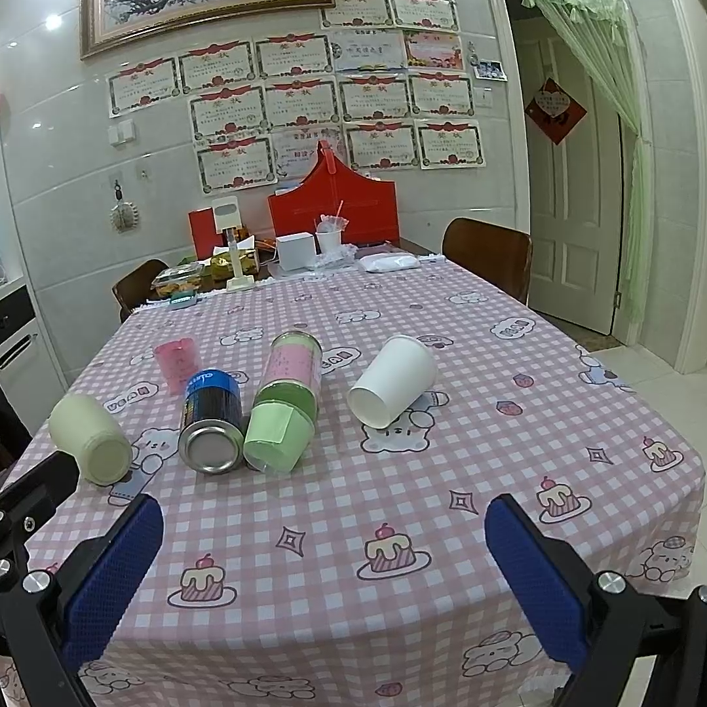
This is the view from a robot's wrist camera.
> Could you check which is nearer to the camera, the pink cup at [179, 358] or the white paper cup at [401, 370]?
the white paper cup
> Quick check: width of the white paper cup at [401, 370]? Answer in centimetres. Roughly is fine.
6 centimetres
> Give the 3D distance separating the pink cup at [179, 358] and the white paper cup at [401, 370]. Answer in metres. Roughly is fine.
0.29 metres
